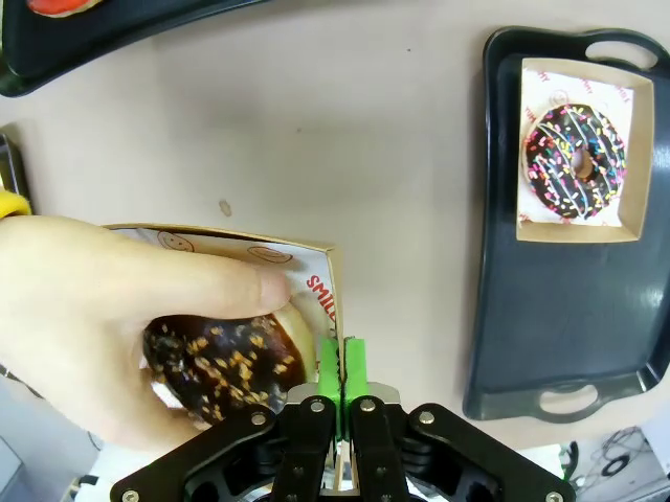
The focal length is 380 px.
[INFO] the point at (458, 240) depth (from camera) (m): 0.327
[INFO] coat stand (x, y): Not visible
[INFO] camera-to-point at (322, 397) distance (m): 0.107
